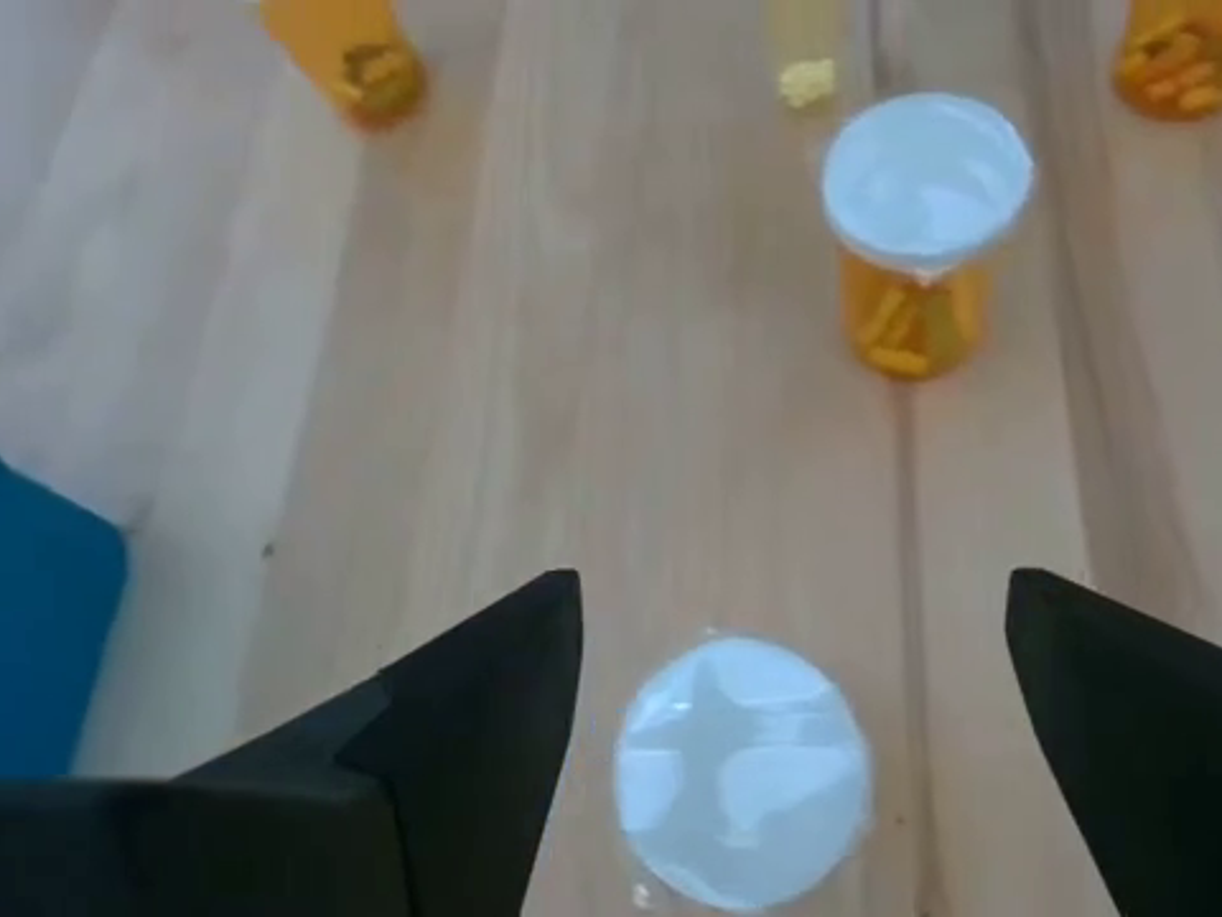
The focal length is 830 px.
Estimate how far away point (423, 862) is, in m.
0.064
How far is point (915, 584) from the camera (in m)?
0.213
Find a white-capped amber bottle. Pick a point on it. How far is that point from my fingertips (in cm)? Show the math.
Where the fingertips would meet: pixel (801, 611), depth: about 11.0 cm
White-capped amber bottle: pixel (930, 166), depth: about 18.0 cm
Ahead = object depth - fingertip depth = 18.0 - 11.0 = 7.0 cm
Right of the fingertips: about 3.5 cm
Down from the fingertips: about -8.5 cm
Total distance = sqrt(ahead^2 + right^2 + down^2) = sqrt(7.0^2 + 3.5^2 + (-8.5)^2) = 11.6 cm
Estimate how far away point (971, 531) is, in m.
0.216
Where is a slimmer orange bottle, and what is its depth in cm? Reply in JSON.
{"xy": [1195, 39], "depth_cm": 22.7}
